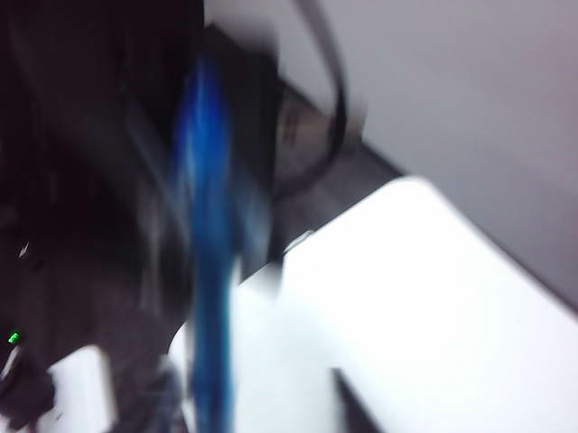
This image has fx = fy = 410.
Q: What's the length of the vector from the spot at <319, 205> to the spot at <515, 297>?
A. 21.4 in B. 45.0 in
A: B. 45.0 in
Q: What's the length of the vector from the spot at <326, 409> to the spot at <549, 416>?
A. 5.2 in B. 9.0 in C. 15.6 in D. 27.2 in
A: B. 9.0 in
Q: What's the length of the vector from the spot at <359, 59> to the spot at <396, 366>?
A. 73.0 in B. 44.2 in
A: B. 44.2 in
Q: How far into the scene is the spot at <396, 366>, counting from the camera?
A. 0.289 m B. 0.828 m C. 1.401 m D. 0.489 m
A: D. 0.489 m
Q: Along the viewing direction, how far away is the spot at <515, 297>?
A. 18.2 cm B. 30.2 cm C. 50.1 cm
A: C. 50.1 cm
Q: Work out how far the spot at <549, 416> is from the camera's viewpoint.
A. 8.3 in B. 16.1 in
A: B. 16.1 in
